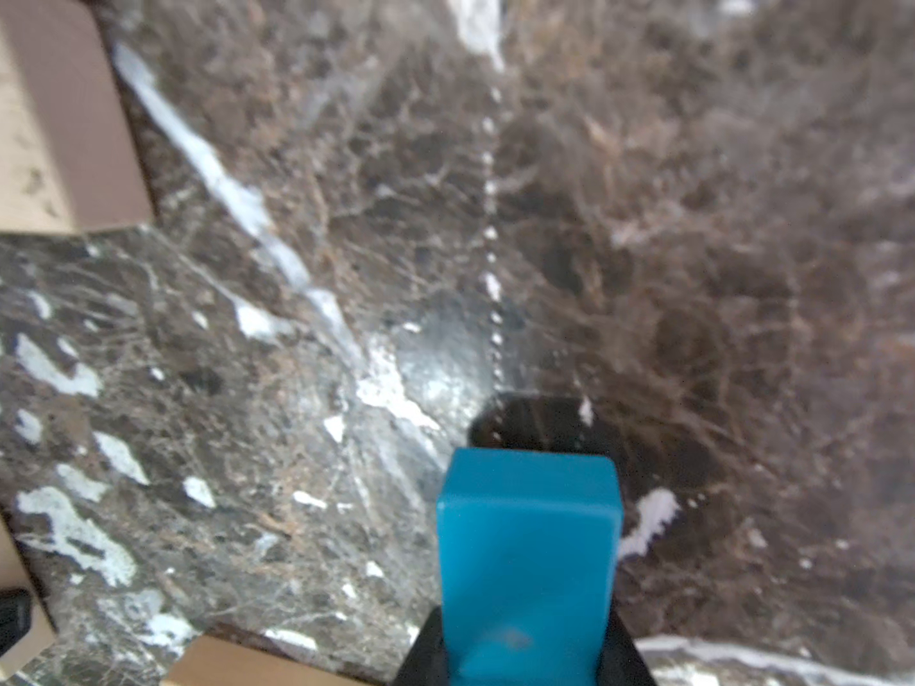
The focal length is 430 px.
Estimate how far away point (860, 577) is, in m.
0.081
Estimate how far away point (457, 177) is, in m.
0.066
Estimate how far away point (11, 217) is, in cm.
6.6
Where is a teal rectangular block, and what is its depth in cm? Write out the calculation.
Location: (529, 509)
Endpoints: (442, 590), (609, 601)
Span in pixels = sqrt((609 - 442)^2 + (601 - 590)^2) = 167 px
Real span ≈ 2.9 cm
Depth = focal length * real span / span in pixels = 430 * 2.9 / 167 = 7.5 cm
